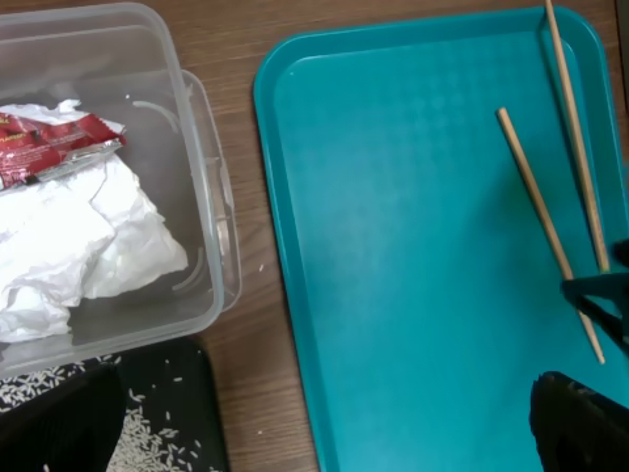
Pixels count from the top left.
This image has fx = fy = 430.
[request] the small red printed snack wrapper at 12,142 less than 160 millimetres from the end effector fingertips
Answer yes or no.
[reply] No.
